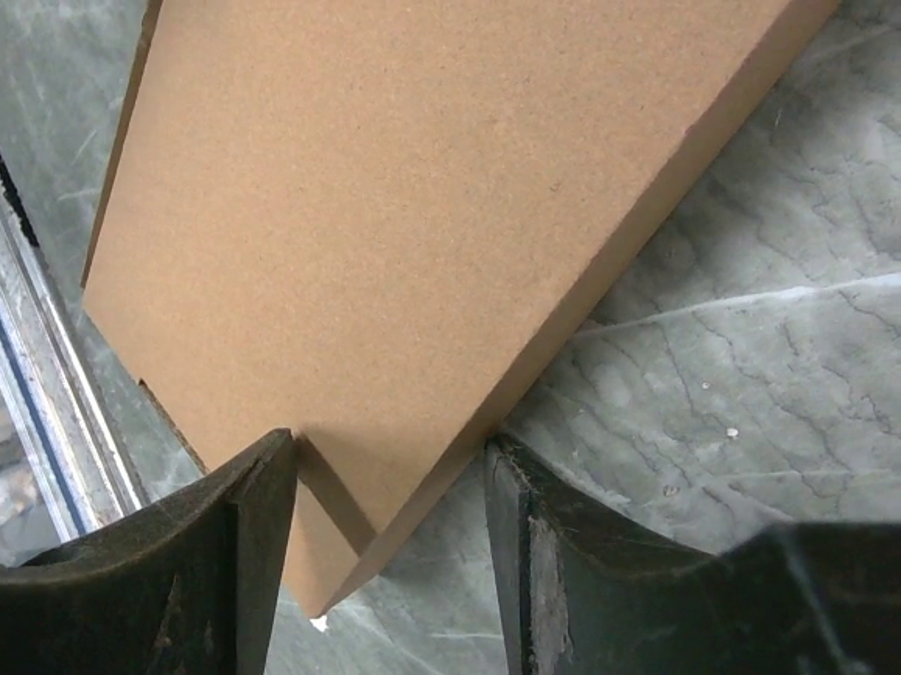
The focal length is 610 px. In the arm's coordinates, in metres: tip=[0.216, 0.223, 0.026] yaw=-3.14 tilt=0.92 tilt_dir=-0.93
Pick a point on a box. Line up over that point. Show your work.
Box: pixel (377, 202)
Where the gripper would land: (402, 437)
Gap right in the picture ≈ 0.007 m (measured parallel to the ground, though from here the point appears left of the landing spot)
Gap up in the picture ≈ 0.054 m
Picture right, in the arm's axes = (cos(yaw), sin(yaw)) = (cos(-3.14), sin(-3.14)) = (-1.000, -0.002)
Picture up, in the arm's axes = (-sin(yaw), cos(yaw)) = (0.002, -1.000)
Move = gap right × picture right + gap up × picture up = 0.007 × (-1.000, -0.002) + 0.054 × (0.002, -1.000) = (-0.007, -0.054) m
Goal = tip + move = (0.216, 0.223) + (-0.007, -0.054) = (0.209, 0.169) m
Length of the move = √((-0.007)² + (-0.054)²) = 0.054 m
Lined up already (within 0.02 m)? 0.054 ≥ 0.02, so no
